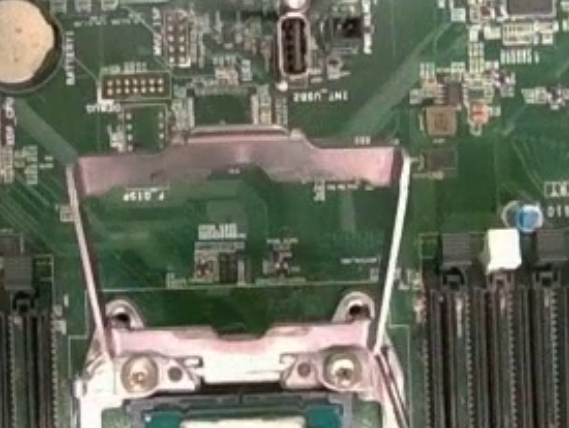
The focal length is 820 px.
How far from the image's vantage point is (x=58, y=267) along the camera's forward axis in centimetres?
19.1

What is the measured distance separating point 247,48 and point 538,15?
7.0 cm

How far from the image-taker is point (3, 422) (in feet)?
0.614

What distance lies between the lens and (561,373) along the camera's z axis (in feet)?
0.642

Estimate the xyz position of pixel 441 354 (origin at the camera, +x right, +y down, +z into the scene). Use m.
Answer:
(0.036, 0.033, 0.196)

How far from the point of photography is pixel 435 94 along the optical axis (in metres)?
0.198

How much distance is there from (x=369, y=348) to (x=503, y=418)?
36 millimetres

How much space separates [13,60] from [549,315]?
0.136 metres

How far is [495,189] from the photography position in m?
0.199

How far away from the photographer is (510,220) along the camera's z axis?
0.196 metres

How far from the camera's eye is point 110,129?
19.2 cm

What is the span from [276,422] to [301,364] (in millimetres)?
14

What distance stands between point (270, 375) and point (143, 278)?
3.7 cm

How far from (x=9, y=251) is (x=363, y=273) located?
0.083 metres

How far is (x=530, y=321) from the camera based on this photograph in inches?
7.71

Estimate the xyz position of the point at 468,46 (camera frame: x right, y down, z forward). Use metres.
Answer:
(0.043, -0.040, 0.198)

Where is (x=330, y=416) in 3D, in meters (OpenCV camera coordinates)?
(0.010, 0.046, 0.190)

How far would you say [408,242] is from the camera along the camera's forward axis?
0.647 feet
